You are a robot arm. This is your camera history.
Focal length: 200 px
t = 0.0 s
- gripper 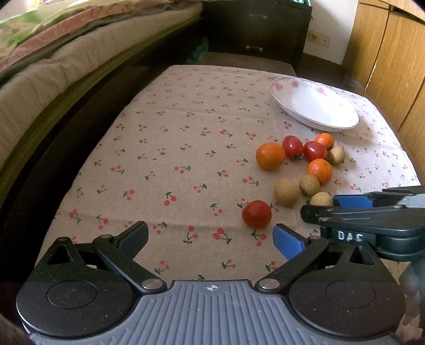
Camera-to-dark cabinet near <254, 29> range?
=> Roughly 827 millimetres
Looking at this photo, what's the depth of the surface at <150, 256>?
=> Roughly 170 millimetres
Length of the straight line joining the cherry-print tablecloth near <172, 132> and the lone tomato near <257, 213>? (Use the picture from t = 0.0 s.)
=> Roughly 170 millimetres
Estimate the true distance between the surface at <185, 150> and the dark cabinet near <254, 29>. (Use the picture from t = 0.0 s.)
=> Roughly 992 millimetres
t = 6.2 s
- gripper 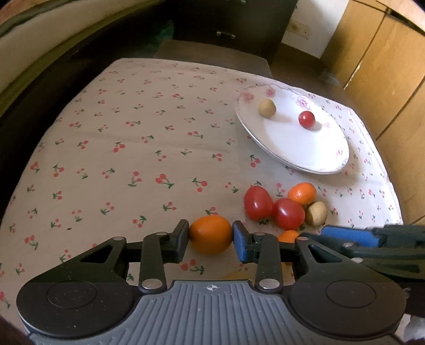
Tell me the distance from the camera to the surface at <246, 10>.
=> Roughly 675 millimetres
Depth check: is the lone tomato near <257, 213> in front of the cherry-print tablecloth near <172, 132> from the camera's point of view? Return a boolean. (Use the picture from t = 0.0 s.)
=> True
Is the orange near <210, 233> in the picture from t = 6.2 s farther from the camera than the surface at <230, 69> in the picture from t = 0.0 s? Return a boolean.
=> False
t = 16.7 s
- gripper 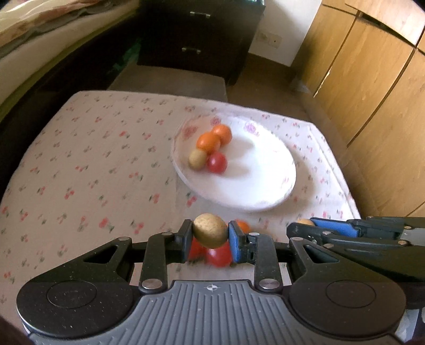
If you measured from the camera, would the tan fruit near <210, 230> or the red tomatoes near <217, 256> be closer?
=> The tan fruit
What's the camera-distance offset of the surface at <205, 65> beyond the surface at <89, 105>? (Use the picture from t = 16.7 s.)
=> Roughly 596 millimetres
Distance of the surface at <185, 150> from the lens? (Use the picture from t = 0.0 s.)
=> Roughly 257 millimetres
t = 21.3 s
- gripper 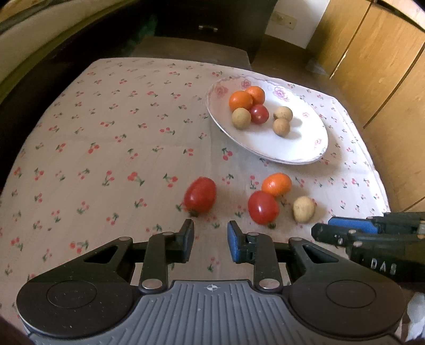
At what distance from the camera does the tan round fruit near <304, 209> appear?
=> Roughly 198 millimetres
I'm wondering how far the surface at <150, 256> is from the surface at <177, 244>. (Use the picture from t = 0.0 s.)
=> Roughly 28 millimetres
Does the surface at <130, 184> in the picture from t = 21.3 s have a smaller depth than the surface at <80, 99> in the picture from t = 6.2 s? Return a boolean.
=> True
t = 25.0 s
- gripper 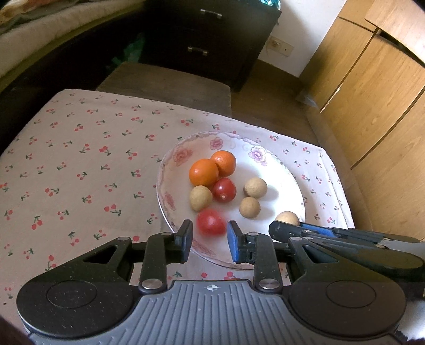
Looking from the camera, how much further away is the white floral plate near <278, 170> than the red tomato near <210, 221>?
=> Roughly 73 millimetres
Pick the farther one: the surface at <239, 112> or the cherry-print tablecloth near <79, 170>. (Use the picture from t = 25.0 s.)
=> The surface at <239, 112>
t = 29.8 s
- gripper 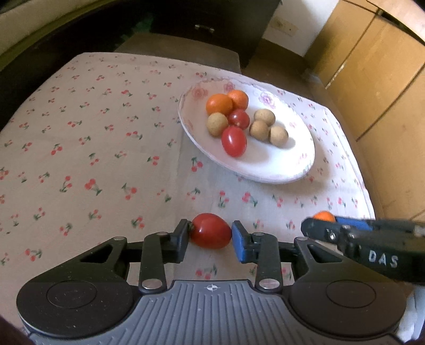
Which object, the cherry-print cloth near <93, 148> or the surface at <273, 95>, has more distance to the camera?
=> The surface at <273, 95>
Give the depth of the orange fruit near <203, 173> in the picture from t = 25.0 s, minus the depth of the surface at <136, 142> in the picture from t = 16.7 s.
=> -63 millimetres
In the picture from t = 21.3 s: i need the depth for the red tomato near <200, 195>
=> Roughly 182 millimetres
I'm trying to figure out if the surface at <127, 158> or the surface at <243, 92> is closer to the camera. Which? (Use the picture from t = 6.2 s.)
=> The surface at <127, 158>
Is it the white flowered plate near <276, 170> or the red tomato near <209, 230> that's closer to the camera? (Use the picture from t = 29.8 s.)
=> The red tomato
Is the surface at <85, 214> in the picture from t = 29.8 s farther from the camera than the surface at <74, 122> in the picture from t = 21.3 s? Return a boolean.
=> False
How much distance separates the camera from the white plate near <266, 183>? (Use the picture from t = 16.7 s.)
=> Roughly 291 millimetres
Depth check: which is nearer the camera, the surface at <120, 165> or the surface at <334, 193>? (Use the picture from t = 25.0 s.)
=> The surface at <120, 165>
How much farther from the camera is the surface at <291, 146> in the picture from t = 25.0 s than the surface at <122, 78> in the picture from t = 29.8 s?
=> 101 millimetres
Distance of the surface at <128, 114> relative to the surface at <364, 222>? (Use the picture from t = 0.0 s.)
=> Roughly 346 millimetres
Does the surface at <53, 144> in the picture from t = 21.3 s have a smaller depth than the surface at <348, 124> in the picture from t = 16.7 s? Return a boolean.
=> True
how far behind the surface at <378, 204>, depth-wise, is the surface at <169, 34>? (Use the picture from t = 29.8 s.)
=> Roughly 206 millimetres
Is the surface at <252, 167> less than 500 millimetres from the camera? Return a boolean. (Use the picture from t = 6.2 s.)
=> True
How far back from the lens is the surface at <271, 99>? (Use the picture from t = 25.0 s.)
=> Roughly 1094 millimetres
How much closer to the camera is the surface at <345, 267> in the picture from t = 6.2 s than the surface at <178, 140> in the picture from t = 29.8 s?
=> 168 millimetres
